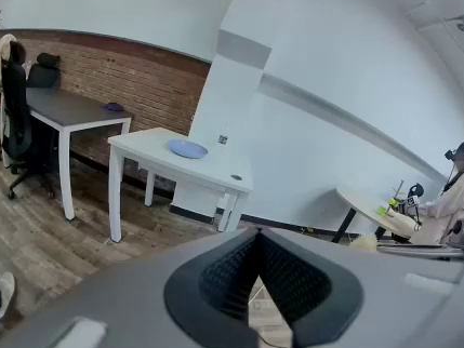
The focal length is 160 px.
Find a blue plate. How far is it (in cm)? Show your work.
Position in the image: (186, 148)
Opposite edges: (168, 145), (206, 153)
Apparent span = √((206 − 168)² + (153 − 145)²) = 39 px
Actual span ≈ 23.8 cm
Distance = focal length × actual span ÷ apparent span = 160 × 23.8 ÷ 39 = 97.6 cm
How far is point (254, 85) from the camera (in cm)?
127.4
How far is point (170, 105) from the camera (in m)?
1.397
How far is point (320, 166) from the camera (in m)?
1.732
